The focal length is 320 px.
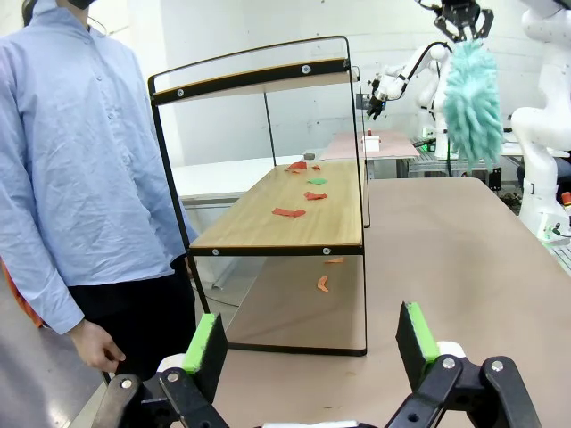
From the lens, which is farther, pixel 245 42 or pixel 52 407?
pixel 245 42

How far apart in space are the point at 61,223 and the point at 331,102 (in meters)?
3.251

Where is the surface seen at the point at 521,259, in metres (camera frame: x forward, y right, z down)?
(0.502, 0.453, 0.076)

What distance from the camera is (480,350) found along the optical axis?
339mm

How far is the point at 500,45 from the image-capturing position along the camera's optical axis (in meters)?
2.566

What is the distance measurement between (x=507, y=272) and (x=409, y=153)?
1418 millimetres

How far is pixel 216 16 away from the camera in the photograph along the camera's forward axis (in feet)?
7.741

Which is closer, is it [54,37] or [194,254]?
[194,254]

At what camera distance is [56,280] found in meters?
0.447

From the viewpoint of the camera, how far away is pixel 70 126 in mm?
460

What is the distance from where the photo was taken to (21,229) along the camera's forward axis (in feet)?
1.318

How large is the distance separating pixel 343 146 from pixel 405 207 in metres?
1.581

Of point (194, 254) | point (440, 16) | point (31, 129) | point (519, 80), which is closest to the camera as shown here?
point (194, 254)

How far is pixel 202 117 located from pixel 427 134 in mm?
1729

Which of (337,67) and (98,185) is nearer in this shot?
(337,67)

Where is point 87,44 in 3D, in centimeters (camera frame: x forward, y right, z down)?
(49.3, -39.7, -35.2)

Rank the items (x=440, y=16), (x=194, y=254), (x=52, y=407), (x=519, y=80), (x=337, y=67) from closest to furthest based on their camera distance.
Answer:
(x=337, y=67) < (x=194, y=254) < (x=440, y=16) < (x=52, y=407) < (x=519, y=80)

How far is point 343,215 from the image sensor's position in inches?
15.49

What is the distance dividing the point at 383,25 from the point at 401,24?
206mm

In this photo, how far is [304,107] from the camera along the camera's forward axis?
3.395m

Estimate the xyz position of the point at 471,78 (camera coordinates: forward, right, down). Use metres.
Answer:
(0.311, 0.219, -0.165)

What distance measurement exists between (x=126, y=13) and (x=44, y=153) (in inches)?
73.97

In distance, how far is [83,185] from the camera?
19.38 inches
